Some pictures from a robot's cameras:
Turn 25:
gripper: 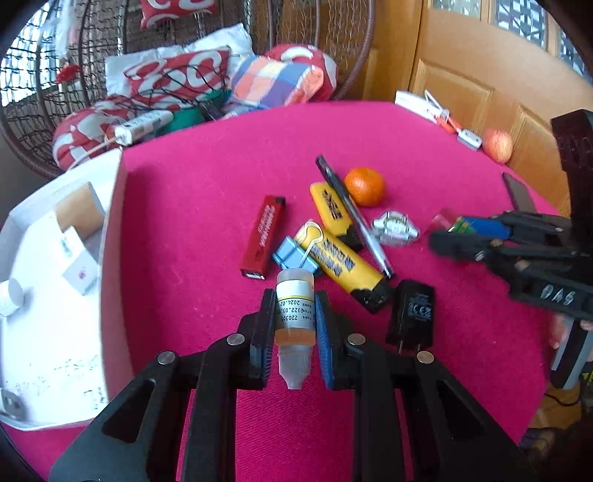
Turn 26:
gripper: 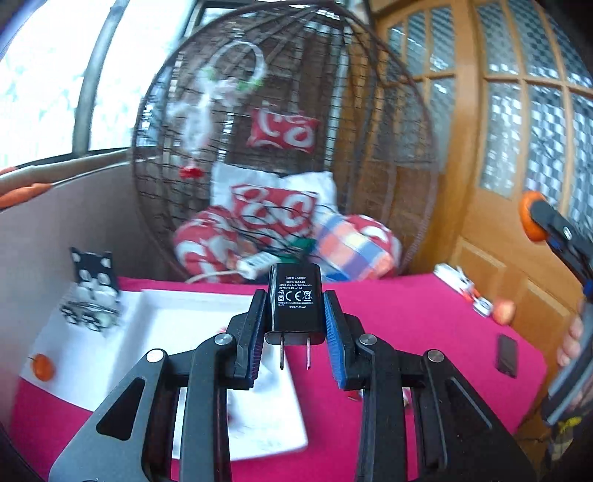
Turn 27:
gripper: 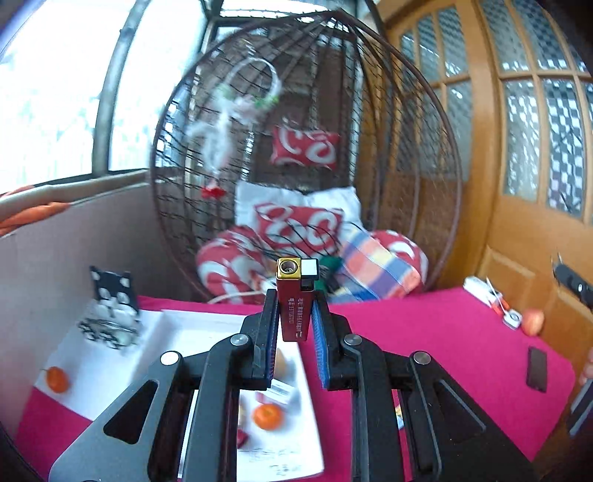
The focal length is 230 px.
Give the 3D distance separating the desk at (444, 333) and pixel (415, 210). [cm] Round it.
54 centimetres
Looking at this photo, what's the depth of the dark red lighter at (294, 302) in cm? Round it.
11 centimetres
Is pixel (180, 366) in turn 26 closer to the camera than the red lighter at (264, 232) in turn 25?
Yes
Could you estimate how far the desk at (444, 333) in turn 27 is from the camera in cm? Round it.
43 centimetres
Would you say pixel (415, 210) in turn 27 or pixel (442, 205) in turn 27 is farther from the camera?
Pixel (415, 210) in turn 27
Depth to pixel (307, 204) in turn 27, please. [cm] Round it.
106 centimetres
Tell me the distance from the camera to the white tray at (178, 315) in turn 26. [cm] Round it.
39 centimetres
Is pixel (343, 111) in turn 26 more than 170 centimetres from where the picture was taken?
No
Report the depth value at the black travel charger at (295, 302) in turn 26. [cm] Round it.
11 centimetres
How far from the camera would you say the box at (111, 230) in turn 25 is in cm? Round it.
14 centimetres
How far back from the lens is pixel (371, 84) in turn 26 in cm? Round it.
90 centimetres
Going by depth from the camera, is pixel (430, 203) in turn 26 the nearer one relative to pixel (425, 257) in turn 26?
Yes
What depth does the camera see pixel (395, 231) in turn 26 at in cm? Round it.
82 centimetres
